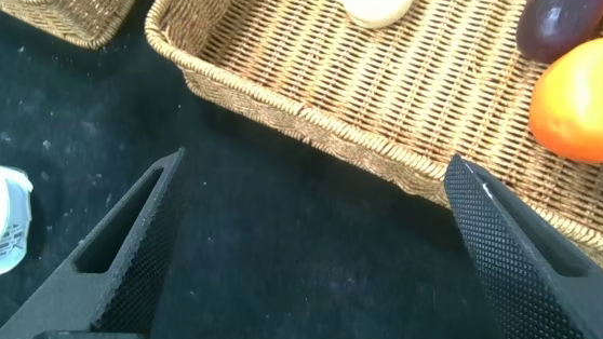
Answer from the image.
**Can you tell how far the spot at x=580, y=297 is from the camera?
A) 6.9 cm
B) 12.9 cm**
A)

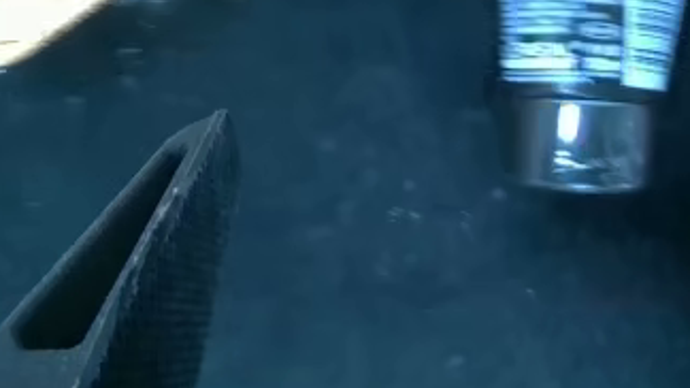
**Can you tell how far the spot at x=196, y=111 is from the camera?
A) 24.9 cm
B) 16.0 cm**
A)

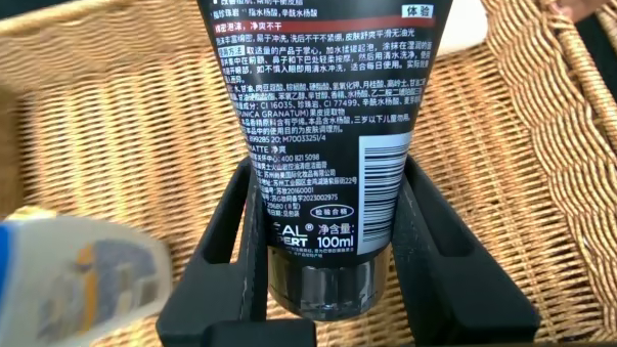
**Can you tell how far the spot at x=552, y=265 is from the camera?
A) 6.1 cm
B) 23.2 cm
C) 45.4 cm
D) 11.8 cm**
B)

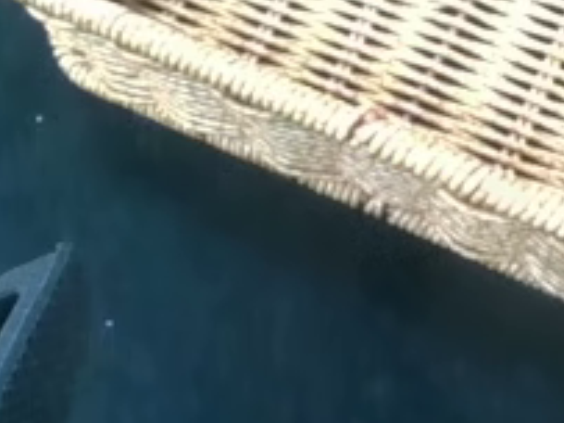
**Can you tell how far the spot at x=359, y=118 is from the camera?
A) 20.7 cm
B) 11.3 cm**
A)

